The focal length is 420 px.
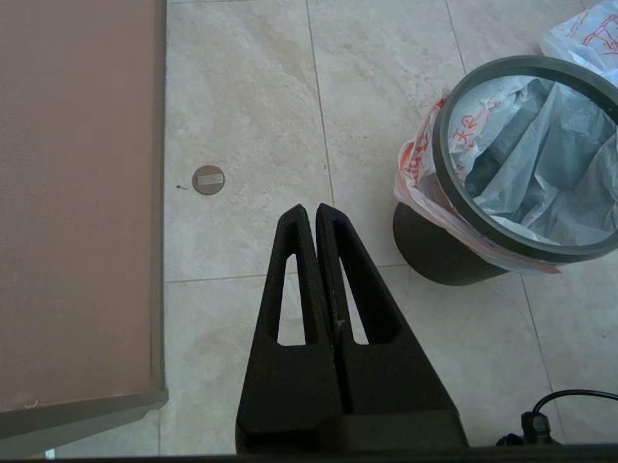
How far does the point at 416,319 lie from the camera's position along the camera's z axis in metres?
0.69

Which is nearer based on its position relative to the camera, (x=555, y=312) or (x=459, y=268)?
(x=459, y=268)

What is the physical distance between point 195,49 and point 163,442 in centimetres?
72.1

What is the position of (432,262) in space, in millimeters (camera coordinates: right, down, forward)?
(185, 46, 645)

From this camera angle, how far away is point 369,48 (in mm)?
860

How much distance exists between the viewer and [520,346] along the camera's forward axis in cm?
70.2

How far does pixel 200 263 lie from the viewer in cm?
69.0

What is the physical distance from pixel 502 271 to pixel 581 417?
294 mm

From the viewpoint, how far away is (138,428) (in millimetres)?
599

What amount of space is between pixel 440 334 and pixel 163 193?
52.6cm

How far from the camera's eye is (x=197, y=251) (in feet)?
2.29

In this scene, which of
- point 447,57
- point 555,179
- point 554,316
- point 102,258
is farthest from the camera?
point 447,57

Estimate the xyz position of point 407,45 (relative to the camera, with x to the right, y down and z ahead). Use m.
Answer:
(0.198, -0.376, 0.866)

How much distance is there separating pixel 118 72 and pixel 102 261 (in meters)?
0.30

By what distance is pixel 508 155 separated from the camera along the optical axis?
608 mm

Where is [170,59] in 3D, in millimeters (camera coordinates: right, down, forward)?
(-278, -346, 824)

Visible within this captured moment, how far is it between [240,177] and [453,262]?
385 millimetres

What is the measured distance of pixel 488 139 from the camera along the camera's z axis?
555 millimetres

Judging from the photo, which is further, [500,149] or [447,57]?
[447,57]

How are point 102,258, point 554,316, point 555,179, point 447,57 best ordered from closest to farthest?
point 102,258, point 555,179, point 554,316, point 447,57

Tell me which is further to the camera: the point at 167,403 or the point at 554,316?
the point at 554,316

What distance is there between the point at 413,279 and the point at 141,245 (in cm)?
43.5

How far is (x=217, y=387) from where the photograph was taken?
62.6cm
